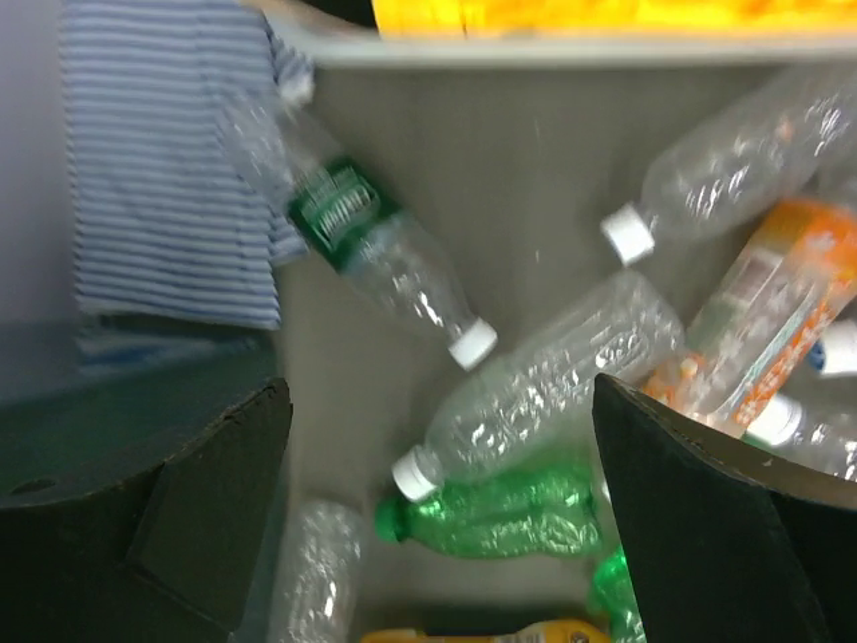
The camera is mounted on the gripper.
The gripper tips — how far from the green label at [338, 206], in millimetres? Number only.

217

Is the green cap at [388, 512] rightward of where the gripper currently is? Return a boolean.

False

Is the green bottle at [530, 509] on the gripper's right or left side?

right

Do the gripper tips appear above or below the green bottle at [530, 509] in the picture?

Above

